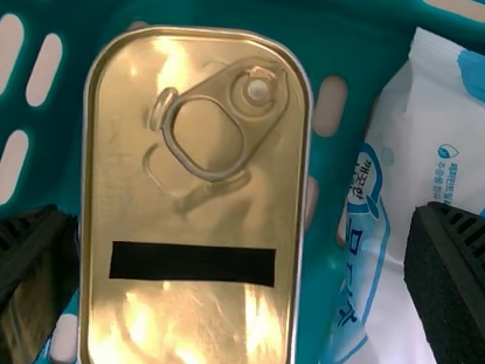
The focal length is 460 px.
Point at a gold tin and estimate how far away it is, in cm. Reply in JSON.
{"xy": [198, 114], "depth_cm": 11.5}
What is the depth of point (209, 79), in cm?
11.4
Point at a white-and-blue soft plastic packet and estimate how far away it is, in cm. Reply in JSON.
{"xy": [476, 132], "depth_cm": 11.7}
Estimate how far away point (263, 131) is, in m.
0.12
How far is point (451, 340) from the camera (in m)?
0.09
